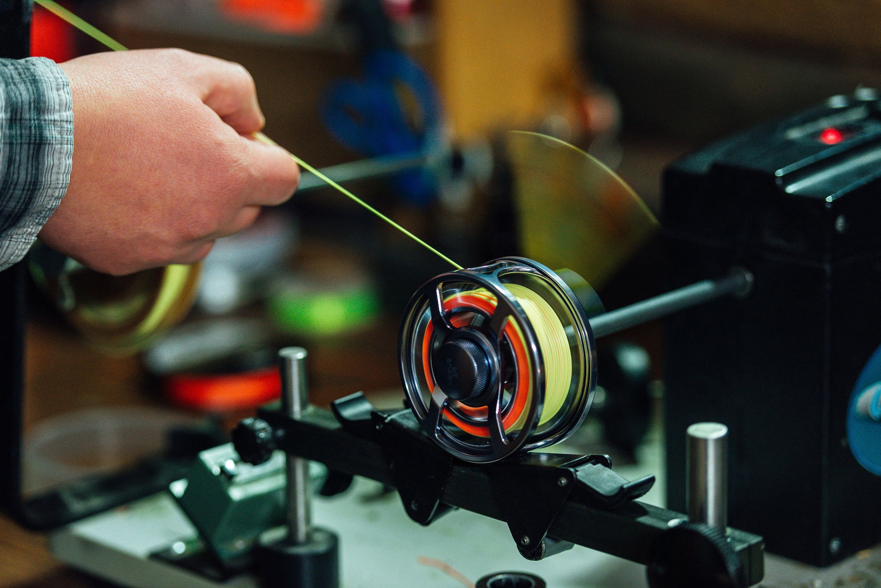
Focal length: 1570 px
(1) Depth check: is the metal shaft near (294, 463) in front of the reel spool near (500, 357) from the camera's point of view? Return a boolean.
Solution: false
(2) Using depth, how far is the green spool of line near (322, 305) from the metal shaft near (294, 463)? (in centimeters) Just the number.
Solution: 79.0
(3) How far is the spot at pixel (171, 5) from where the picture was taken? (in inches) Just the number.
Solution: 74.9
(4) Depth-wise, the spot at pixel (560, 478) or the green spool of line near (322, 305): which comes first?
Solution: spot at pixel (560, 478)
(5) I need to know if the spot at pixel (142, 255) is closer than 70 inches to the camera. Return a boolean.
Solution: true
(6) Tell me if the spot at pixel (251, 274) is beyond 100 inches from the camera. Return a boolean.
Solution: false
